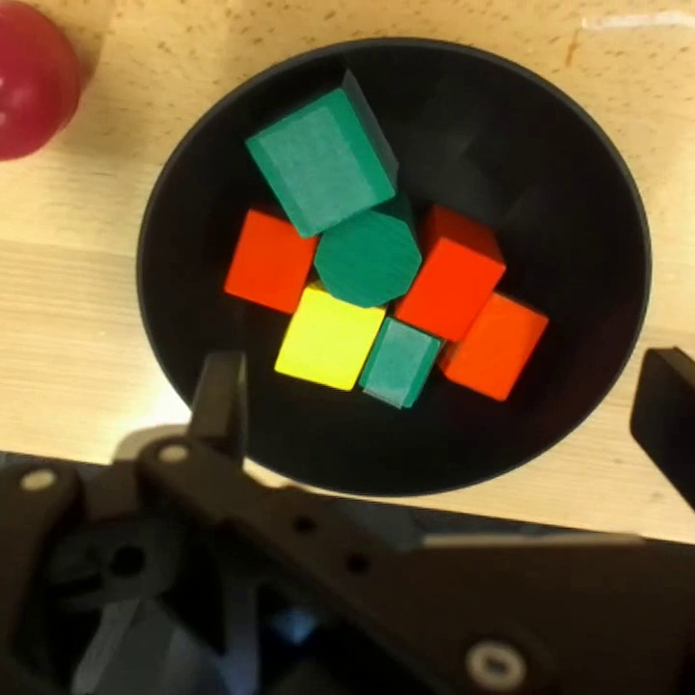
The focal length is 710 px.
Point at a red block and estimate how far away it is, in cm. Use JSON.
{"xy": [463, 262], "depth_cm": 25.6}
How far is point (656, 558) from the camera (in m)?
0.092
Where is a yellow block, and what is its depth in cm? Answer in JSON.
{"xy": [335, 326], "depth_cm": 27.6}
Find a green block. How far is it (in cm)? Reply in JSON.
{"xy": [321, 152], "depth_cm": 23.0}
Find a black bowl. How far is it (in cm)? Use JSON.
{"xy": [506, 155], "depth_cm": 27.1}
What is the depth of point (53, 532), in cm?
9.4
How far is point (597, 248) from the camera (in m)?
0.250
